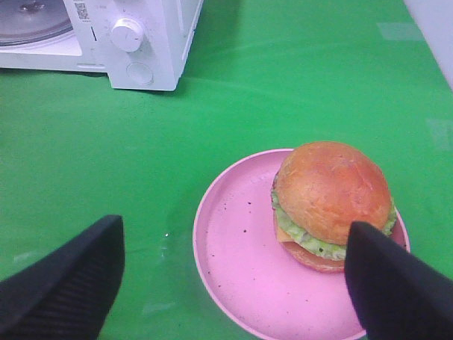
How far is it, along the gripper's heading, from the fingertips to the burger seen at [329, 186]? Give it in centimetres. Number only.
18.3
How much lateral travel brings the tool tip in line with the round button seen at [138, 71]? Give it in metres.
left by 0.126
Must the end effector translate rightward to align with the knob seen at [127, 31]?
No.
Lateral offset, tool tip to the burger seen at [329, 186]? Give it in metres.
right by 0.081
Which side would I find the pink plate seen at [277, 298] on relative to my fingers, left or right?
right
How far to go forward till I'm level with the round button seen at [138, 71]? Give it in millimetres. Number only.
406
